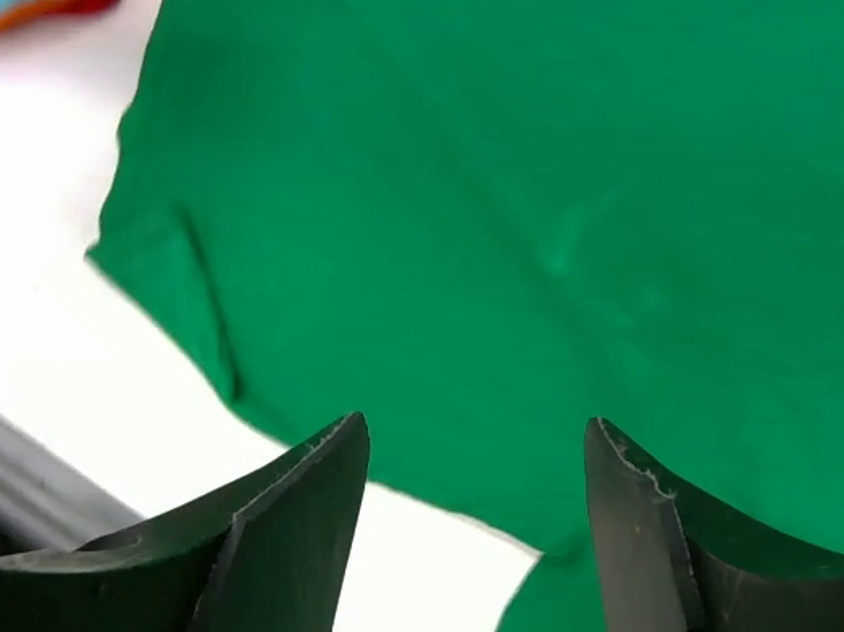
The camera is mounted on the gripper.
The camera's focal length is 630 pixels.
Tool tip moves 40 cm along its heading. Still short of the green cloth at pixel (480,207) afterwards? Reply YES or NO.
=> NO
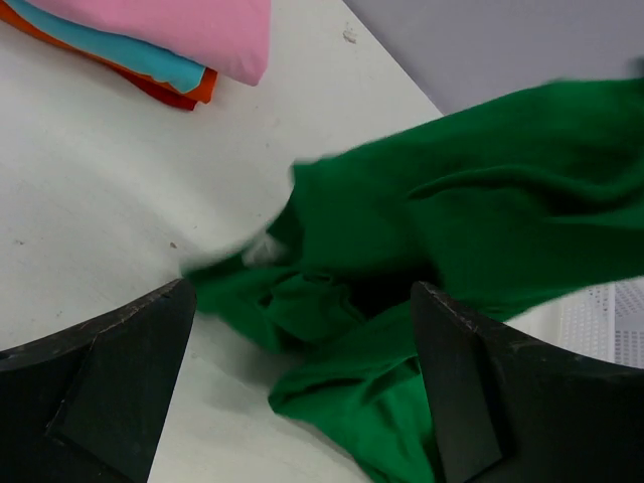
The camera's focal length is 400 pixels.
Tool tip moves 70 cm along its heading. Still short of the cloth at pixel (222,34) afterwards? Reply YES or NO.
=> NO
